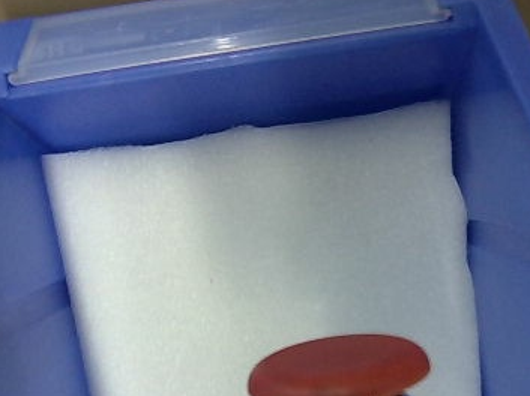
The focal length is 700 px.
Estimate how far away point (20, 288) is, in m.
0.254
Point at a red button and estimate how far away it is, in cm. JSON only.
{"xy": [338, 381], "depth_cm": 13.3}
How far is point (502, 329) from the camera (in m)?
0.270
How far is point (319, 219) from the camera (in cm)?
29.5
